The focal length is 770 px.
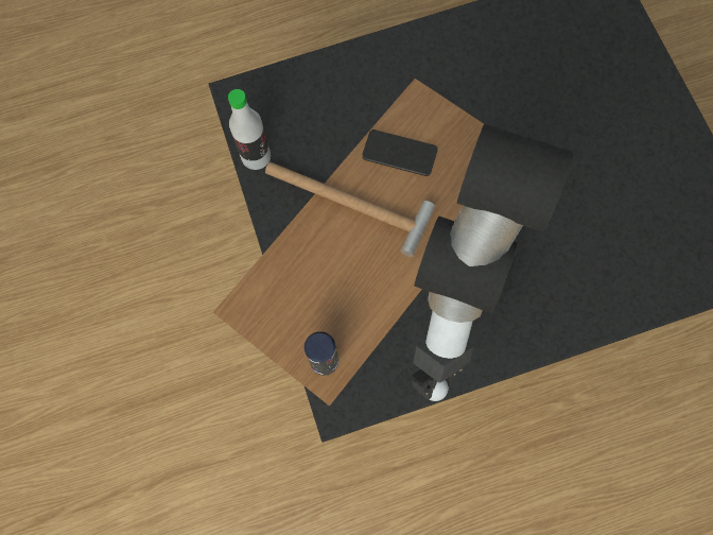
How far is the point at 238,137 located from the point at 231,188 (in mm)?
973

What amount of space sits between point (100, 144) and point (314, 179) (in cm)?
119.7

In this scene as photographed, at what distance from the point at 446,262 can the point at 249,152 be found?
60.3cm

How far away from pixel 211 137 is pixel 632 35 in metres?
1.32

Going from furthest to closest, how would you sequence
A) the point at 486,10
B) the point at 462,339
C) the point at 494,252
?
the point at 486,10 → the point at 462,339 → the point at 494,252

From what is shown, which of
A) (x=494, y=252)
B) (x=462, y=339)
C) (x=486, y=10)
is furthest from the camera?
(x=486, y=10)

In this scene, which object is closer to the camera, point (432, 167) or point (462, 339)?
point (462, 339)

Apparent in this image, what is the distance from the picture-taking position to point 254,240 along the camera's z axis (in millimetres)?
2313

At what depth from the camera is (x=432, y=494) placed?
2.08 metres

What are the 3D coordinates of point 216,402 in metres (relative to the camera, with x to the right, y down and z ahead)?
(-0.395, 0.383, 2.165)

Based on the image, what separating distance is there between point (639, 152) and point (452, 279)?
72.5 cm

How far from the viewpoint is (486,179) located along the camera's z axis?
2.941 feet

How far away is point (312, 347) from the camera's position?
4.208ft

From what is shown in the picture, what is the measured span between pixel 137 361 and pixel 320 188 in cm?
100.7

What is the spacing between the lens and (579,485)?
2078 mm

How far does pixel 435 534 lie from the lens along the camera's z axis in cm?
204.7

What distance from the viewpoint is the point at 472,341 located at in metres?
1.42

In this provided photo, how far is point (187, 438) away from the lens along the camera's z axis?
2.14 meters

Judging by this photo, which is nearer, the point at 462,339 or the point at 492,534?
the point at 462,339

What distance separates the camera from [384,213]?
4.823 ft

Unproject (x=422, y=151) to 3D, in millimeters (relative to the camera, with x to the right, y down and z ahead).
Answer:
(132, -231, 1528)

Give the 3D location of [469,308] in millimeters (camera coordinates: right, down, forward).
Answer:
(153, 55, 1041)

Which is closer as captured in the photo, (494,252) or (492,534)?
(494,252)
